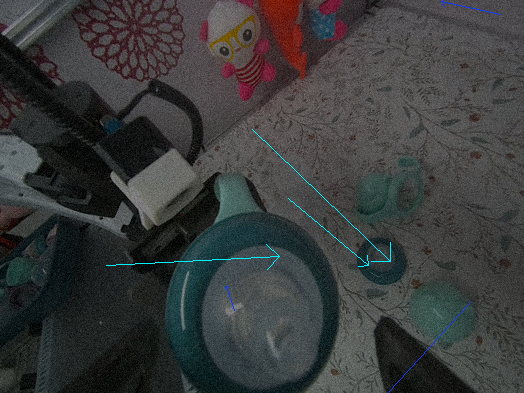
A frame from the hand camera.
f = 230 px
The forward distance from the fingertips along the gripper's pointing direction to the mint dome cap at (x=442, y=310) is 0.13 m.
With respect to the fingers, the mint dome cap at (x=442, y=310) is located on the right.
